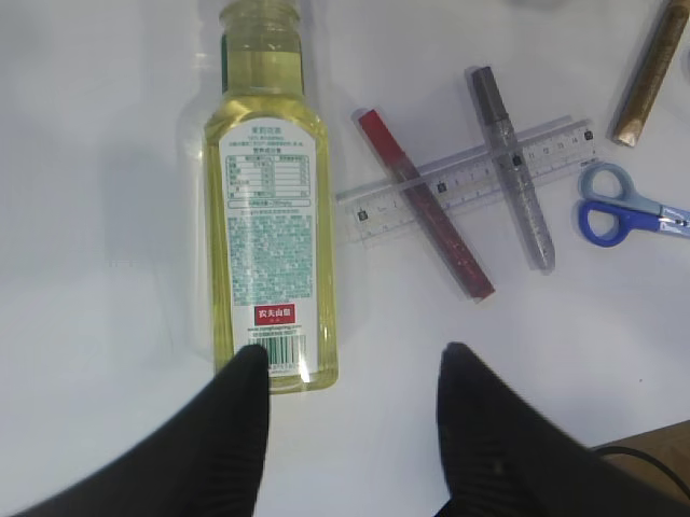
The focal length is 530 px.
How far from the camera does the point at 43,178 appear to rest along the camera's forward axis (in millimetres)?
282

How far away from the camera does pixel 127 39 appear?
29.2 centimetres

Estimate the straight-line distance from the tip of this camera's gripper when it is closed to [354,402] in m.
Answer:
0.200

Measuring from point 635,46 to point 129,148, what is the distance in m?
0.322

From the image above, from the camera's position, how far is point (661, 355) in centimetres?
34.9

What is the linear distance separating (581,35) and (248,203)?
0.817 ft

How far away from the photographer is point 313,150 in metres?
0.249

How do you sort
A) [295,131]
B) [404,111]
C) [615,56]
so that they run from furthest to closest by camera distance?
[615,56] > [404,111] > [295,131]

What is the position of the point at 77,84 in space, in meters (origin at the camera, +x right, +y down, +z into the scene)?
(-0.144, -0.084, 0.286)

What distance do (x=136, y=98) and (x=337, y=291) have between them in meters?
0.155

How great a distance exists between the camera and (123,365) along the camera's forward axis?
288 mm

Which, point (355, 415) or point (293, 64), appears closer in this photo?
point (293, 64)

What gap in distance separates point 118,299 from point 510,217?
0.766 ft

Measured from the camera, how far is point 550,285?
335mm

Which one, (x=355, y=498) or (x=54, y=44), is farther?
(x=355, y=498)

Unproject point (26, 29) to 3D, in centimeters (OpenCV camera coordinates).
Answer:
(-16.9, -11.2, 28.2)

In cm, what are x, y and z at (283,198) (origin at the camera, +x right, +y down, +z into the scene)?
(-2.9, -1.9, 24.3)

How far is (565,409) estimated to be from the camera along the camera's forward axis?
33.5 cm

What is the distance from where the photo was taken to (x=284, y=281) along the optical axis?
0.242 meters

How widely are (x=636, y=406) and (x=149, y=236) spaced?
1.046 feet

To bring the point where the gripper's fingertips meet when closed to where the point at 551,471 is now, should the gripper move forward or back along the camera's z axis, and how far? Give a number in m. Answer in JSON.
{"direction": "back", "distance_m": 0.049}

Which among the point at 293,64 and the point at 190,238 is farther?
the point at 190,238

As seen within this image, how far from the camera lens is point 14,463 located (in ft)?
0.909

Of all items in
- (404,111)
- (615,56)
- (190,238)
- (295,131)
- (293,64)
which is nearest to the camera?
(295,131)

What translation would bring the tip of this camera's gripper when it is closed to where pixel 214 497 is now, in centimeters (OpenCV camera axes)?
(-2.1, 0.5, -4.4)

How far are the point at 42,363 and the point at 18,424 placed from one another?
0.109 feet

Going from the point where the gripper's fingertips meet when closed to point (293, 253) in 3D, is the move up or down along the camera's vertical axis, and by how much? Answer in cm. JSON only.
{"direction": "up", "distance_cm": 2.6}
